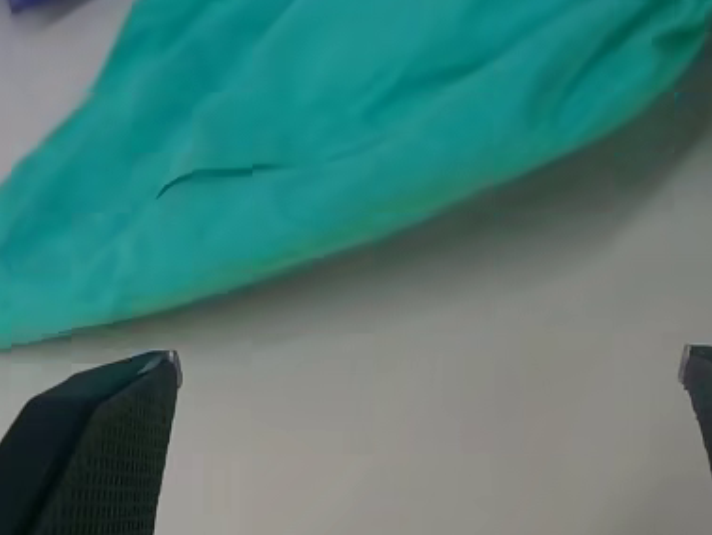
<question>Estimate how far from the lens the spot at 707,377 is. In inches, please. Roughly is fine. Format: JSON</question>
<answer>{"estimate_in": 4}</answer>
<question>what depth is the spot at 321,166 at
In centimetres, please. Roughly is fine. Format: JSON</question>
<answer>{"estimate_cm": 24}</answer>
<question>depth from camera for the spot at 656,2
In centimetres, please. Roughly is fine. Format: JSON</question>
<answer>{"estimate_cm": 23}</answer>
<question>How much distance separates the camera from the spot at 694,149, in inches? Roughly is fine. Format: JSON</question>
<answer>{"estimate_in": 9}</answer>
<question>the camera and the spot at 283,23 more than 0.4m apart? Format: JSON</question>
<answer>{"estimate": false}</answer>
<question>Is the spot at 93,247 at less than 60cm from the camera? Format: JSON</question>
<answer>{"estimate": true}</answer>
